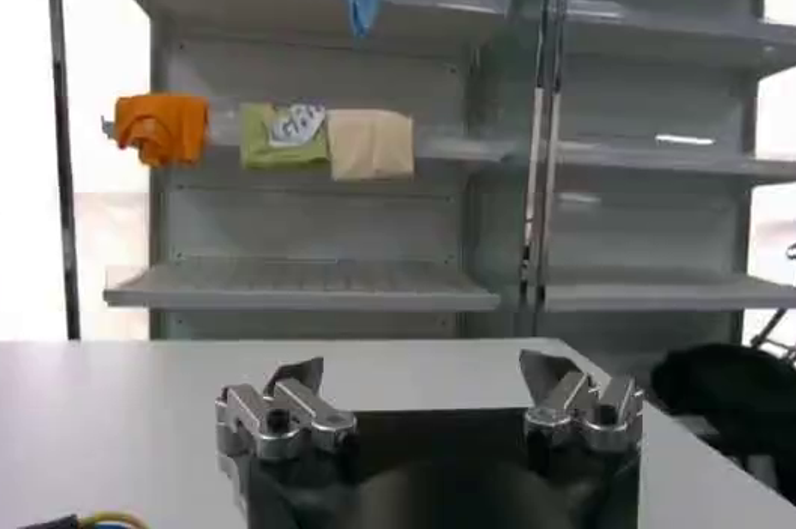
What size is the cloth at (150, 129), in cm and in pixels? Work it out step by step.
Actual span ≈ 18.7 cm
Edge pixels: (115, 129), (205, 129)
Span in pixels = 205 − 115 = 90 px
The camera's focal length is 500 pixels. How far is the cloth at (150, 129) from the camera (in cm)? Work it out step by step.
Distance = focal length × actual span ÷ span in pixels = 500 × 18.7 ÷ 90 = 103.9 cm
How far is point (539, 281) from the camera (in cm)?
112.9
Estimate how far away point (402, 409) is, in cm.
46.0
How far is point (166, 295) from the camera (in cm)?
110.1
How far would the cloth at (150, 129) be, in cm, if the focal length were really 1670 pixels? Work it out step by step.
Distance = focal length × actual span ÷ span in pixels = 1670 × 18.7 ÷ 90 = 347.0 cm
